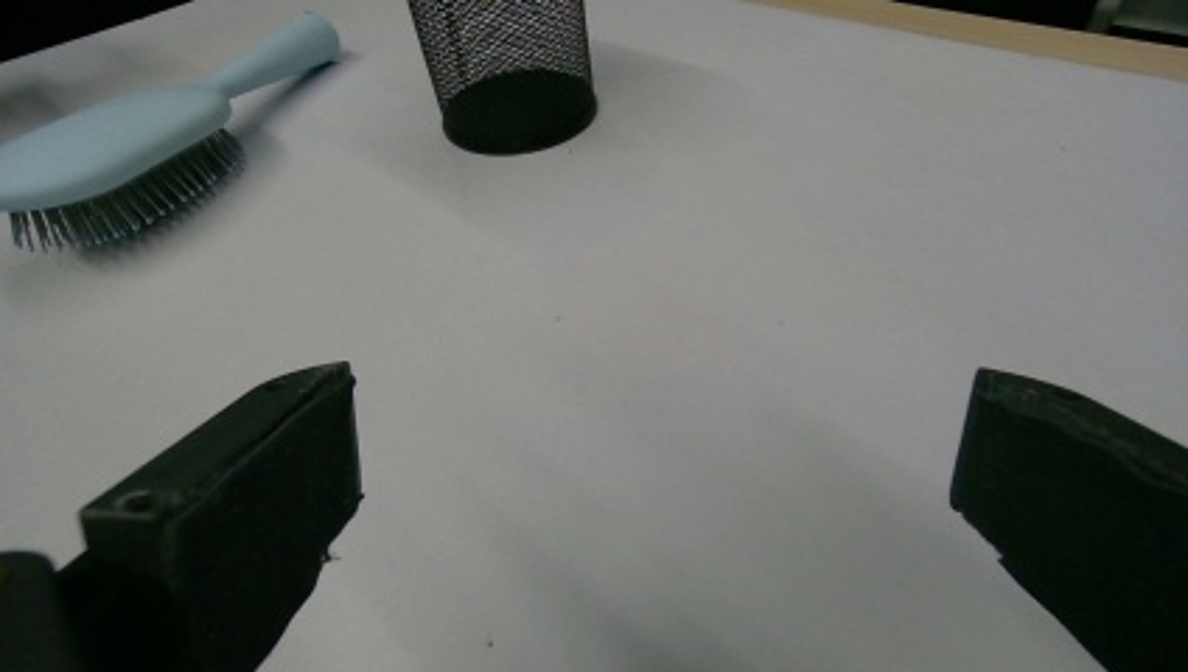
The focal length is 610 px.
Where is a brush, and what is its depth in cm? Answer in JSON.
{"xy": [113, 169], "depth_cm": 26.2}
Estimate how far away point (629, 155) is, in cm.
28.7
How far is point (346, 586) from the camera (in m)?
0.163
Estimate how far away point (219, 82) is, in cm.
34.2
